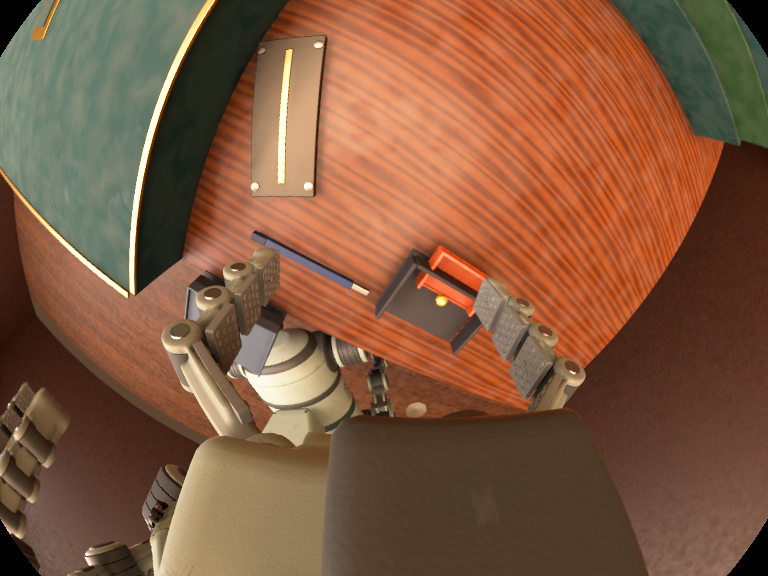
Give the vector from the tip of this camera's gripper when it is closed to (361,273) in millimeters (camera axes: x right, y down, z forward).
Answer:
(-32, -17, 245)

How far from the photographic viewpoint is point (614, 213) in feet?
1.11

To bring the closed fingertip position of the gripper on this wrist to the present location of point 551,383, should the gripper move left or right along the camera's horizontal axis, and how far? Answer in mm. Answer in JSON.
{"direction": "right", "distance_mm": 60}

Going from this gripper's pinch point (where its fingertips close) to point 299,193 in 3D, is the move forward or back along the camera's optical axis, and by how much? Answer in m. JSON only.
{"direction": "forward", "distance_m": 0.174}

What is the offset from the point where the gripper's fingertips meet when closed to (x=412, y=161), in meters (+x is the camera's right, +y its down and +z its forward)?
(0.037, -0.156, 0.167)

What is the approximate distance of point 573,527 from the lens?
0.042 feet

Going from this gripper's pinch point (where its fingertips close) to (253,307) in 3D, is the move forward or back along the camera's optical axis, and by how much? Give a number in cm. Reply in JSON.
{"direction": "back", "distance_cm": 3.9}

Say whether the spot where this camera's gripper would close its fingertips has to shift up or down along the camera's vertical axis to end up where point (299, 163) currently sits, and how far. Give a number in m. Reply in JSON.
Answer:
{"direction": "up", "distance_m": 0.152}

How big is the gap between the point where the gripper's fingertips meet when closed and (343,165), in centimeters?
23.3

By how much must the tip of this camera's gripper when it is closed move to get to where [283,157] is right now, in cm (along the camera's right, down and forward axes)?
(-12.6, -16.0, 14.8)

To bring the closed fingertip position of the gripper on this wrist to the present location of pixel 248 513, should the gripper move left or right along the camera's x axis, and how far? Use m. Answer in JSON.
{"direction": "left", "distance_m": 0.019}

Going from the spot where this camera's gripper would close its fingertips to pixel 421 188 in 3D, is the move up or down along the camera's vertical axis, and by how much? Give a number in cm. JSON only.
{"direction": "up", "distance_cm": 12.5}

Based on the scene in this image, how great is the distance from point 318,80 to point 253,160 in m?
0.13

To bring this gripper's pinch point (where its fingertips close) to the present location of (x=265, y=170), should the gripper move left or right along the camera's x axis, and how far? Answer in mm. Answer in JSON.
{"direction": "left", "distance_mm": 154}

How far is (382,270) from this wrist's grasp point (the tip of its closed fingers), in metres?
0.24

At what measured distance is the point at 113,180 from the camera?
0.18m

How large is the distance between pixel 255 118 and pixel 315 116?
0.08m

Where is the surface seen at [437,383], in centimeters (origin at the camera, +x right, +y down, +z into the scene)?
(33.8, 60.4, 161.3)

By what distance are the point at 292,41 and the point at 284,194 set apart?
8.24 inches

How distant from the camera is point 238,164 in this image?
0.31 meters
